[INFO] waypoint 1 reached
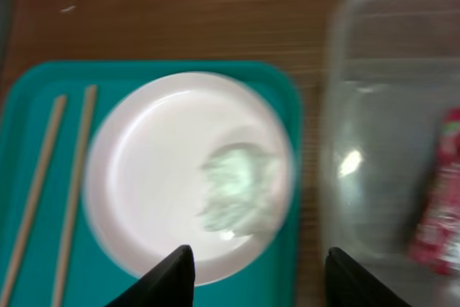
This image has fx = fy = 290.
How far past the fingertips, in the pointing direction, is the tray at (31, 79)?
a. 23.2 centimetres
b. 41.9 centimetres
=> a.
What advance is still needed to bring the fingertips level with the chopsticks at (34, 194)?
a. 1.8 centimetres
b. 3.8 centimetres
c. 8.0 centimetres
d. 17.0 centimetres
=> d.
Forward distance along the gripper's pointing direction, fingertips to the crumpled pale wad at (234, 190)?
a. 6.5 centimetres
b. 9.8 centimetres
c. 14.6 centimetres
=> c.
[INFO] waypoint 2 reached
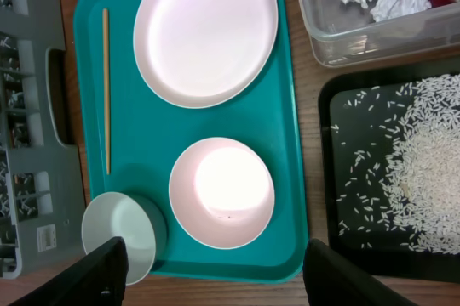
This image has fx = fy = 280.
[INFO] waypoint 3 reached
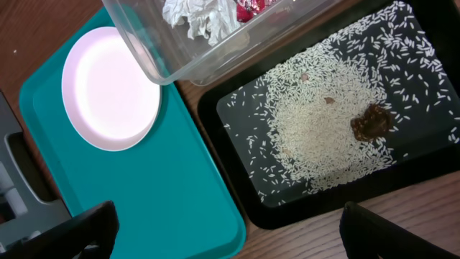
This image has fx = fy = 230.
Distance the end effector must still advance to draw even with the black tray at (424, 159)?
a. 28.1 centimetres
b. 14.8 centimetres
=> b.
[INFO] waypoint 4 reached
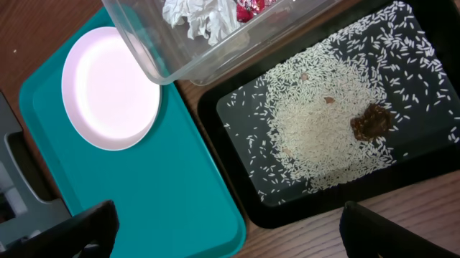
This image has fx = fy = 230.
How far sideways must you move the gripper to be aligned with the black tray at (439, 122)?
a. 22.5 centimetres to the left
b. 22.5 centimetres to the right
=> b.
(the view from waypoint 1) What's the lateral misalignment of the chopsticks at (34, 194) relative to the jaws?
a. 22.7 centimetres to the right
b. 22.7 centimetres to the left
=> b.
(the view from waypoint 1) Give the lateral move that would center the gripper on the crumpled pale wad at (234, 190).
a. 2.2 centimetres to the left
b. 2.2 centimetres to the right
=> a.
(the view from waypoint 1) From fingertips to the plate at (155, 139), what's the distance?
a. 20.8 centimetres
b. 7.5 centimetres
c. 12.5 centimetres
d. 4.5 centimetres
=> a.
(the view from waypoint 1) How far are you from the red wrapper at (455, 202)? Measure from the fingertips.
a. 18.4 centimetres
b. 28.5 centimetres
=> a.
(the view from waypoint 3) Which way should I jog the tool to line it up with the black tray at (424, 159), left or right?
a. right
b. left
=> a.
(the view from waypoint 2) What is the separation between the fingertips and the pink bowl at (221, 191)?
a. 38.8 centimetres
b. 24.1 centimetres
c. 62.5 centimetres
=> b.
